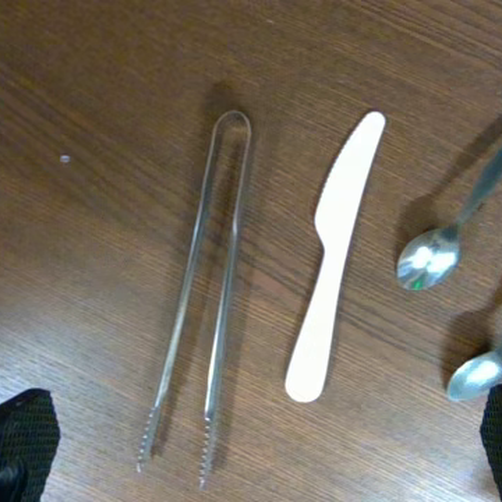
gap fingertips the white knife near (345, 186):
184 mm
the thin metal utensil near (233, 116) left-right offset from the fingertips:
23 mm left
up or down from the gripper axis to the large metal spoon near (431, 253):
down
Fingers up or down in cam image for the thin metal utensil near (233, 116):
up
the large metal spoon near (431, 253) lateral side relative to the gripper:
right
